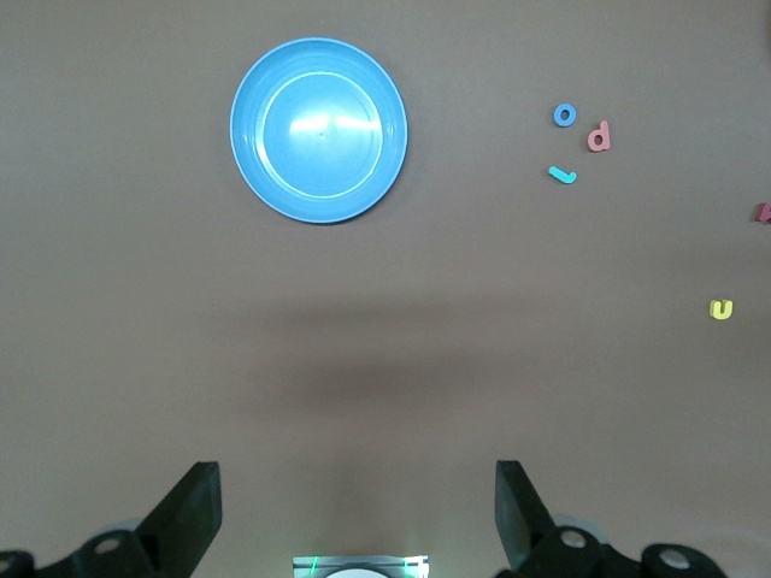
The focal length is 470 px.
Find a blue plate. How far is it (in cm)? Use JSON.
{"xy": [317, 114], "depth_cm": 53.2}
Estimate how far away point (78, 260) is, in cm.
56.9
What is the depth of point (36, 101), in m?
0.531
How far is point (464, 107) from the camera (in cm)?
53.7
